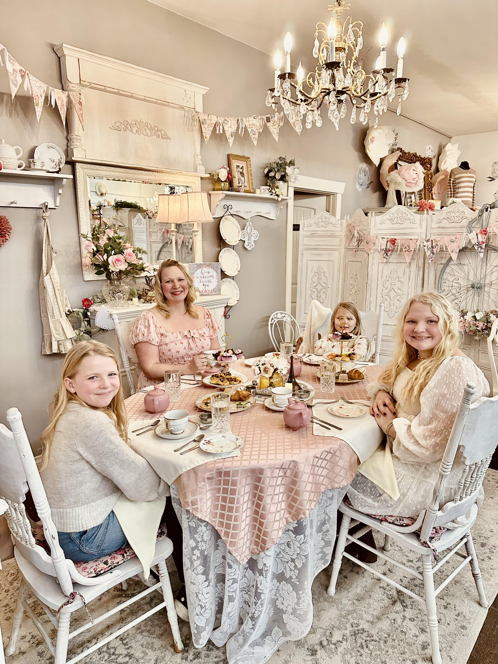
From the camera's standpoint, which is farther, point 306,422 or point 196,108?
point 196,108

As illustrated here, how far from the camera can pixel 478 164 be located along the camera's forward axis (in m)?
6.50

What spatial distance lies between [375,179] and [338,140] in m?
0.95

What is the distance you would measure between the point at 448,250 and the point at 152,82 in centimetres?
262

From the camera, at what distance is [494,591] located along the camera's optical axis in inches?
71.7

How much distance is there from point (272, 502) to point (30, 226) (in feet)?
7.25

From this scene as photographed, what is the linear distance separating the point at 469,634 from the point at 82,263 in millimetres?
2793

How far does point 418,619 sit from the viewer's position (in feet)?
5.55

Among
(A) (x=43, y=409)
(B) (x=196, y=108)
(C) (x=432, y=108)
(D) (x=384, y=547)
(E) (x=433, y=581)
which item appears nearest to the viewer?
(E) (x=433, y=581)

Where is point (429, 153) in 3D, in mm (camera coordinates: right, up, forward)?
(2586, 2561, 6188)

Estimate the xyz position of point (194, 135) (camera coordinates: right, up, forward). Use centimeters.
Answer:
(-43, 155, 341)

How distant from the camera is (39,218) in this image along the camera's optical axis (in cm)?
264

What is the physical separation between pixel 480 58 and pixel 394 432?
4079 millimetres

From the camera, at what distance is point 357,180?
5.21 m

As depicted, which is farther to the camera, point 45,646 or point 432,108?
point 432,108

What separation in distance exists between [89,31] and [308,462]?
2975mm

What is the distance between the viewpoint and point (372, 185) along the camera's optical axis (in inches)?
217

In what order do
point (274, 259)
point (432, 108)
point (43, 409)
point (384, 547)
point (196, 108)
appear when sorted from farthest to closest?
point (432, 108), point (274, 259), point (196, 108), point (43, 409), point (384, 547)

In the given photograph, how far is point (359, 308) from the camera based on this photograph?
412cm

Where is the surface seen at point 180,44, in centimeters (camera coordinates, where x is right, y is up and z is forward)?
(-53, 221, 331)

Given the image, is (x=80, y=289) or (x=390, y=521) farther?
(x=80, y=289)

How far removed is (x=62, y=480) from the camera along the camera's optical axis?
1.33m

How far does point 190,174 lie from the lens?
3395 mm
